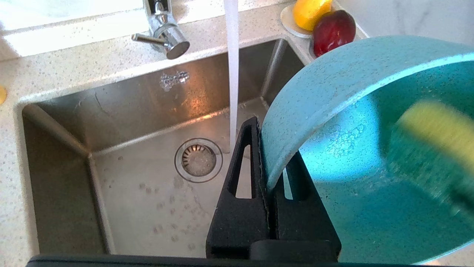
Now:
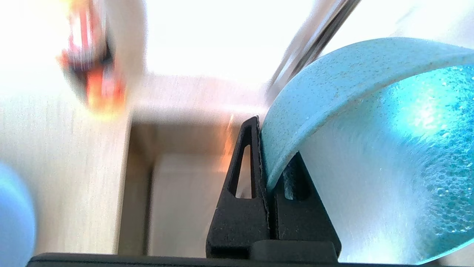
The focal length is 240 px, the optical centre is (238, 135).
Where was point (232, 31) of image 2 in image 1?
[83, 12]
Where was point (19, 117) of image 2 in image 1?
out of view
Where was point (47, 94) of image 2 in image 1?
out of view
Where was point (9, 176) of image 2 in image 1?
out of view
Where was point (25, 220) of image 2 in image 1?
out of view
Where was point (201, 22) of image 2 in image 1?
[48, 11]
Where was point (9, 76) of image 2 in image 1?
out of view
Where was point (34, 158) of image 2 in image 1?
out of view
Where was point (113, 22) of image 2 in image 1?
out of view
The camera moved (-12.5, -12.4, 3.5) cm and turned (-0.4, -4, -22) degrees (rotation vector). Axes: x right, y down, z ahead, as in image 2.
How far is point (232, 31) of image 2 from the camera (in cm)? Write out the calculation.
Same point in image 1: (83, 12)
Lens distortion: small
With the camera's turn undone = (83, 12) rotated by (0.4, 4, 22) degrees = (160, -31)
Disparity in x = 160 - 232 = -72 px
Pixels from centre = 160 - 238 = -78 px
Depth = (focal length × move right - pixels from centre × move ahead) / disparity = (240 × (-12.5) - (-78) × 3.5) / (-72) = (-3000 - (-273)) / (-72) = -2727 / (-72) = 37.9 cm
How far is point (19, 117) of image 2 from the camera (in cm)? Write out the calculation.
Same point in image 1: out of view, so can't triangulate
Depth by eye ≈ 30.8 cm
